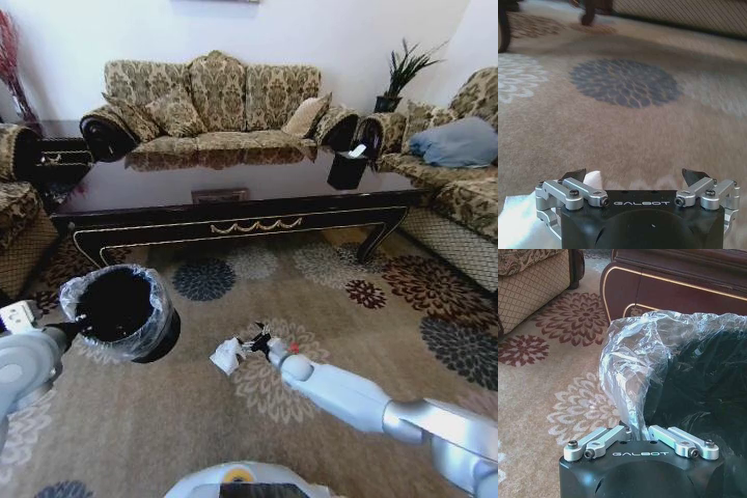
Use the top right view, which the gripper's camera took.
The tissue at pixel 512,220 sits 23 centimetres from the camera.
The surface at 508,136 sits 40 centimetres from the camera.
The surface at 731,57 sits 111 centimetres from the camera.
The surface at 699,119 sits 54 centimetres from the camera.
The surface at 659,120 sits 51 centimetres from the camera.
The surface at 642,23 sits 162 centimetres from the camera.
